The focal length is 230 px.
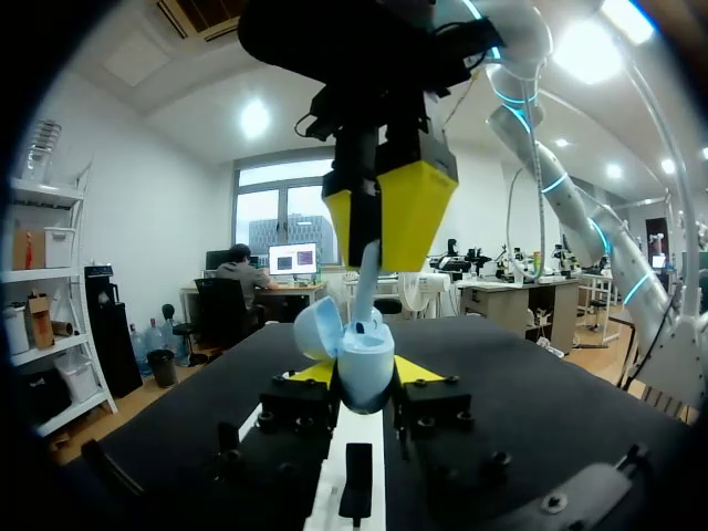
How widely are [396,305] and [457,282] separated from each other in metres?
0.544

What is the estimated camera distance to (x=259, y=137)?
223.5cm

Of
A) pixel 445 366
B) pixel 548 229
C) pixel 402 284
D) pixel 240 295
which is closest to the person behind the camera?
pixel 445 366

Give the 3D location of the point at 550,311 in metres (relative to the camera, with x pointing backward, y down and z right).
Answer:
(-1.340, 0.313, 1.419)

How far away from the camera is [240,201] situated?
294.3cm

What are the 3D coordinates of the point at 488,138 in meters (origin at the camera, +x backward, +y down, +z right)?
(-2.390, -1.733, 1.631)

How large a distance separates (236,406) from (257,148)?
10.123ft

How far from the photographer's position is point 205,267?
2.434 m

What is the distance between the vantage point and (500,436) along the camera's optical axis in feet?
0.537

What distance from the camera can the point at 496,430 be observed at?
6.88 inches

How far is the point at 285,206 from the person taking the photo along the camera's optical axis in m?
2.916

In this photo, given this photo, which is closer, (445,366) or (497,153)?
(445,366)

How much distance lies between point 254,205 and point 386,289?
7.142 feet

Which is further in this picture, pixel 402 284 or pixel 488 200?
pixel 488 200

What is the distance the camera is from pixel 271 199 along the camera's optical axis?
9.611ft

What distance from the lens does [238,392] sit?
0.275 metres

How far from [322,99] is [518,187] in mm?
3525

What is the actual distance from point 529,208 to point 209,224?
173.08 inches

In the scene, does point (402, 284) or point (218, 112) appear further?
point (218, 112)

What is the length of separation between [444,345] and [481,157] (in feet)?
10.250

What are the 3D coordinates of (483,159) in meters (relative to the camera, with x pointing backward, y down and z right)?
(-2.639, -1.522, 1.644)

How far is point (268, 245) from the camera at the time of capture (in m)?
2.939

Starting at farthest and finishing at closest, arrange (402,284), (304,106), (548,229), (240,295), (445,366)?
1. (548,229)
2. (304,106)
3. (240,295)
4. (402,284)
5. (445,366)
